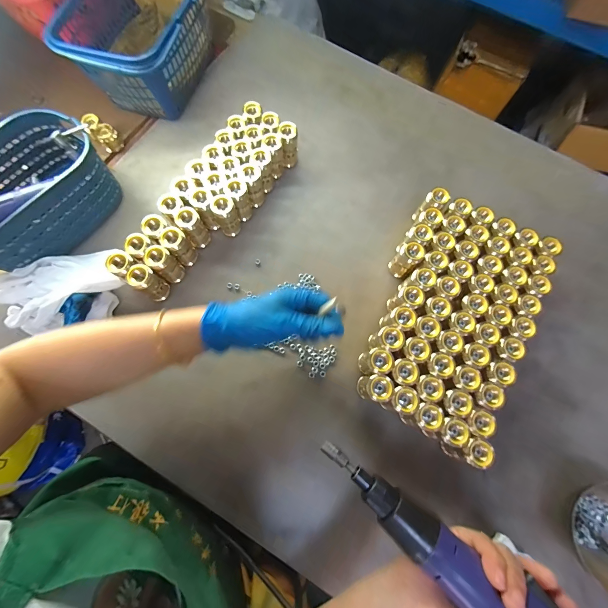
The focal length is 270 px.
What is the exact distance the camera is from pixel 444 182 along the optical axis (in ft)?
1.529

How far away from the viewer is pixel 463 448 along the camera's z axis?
311 millimetres

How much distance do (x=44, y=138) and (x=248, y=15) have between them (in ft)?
1.534

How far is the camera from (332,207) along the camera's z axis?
17.65 inches

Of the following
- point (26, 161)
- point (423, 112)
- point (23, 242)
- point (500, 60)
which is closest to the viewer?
point (23, 242)

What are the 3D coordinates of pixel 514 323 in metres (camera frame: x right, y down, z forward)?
(0.270, 0.026, 0.347)

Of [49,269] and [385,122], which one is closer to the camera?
[49,269]

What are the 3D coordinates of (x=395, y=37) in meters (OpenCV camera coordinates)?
(0.364, -1.058, 1.084)

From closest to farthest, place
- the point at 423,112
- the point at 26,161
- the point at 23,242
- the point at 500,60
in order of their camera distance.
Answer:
the point at 23,242
the point at 26,161
the point at 423,112
the point at 500,60

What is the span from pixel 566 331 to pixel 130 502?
0.610 metres

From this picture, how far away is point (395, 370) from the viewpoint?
0.327 meters

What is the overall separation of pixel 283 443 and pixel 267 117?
0.478 metres

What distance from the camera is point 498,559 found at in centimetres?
19.9

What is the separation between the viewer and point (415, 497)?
348 millimetres

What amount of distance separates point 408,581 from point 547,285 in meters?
0.373

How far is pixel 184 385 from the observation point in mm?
376

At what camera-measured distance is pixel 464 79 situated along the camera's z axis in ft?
2.914

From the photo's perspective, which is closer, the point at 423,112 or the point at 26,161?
the point at 26,161

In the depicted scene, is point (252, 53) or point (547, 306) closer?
point (547, 306)

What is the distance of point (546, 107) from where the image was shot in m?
0.946

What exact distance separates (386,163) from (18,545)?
0.598 m

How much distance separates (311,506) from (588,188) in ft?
2.179

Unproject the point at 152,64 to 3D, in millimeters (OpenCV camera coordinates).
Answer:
(-216, -341, 392)
